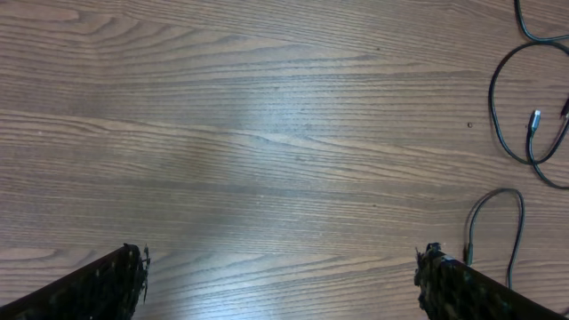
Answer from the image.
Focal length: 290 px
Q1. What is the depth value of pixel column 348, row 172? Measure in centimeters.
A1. 40.1 cm.

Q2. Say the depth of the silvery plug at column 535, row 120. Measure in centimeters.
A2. 44.0 cm.

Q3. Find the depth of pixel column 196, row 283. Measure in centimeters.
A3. 37.7 cm.

